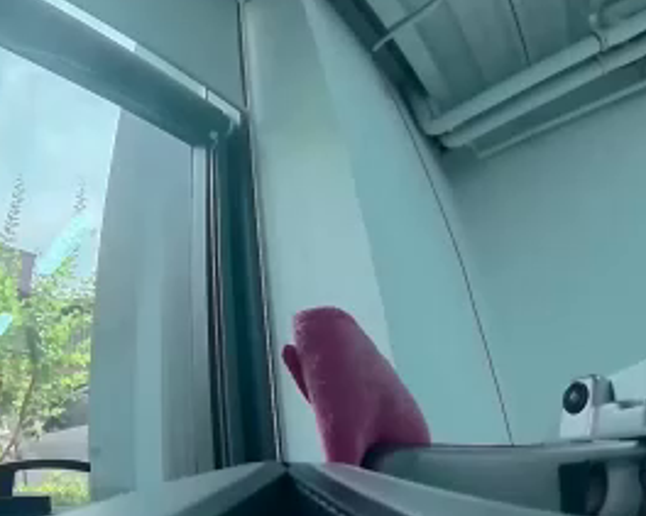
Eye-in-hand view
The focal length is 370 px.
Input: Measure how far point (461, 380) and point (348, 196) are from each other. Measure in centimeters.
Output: 50.3 centimeters
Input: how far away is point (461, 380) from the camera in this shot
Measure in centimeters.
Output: 80.6 centimeters
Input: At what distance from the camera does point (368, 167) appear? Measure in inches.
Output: 29.3 inches
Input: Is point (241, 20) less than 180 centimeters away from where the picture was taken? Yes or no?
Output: yes
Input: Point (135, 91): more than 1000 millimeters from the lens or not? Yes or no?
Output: no
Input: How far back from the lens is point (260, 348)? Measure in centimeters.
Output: 62.4 centimeters
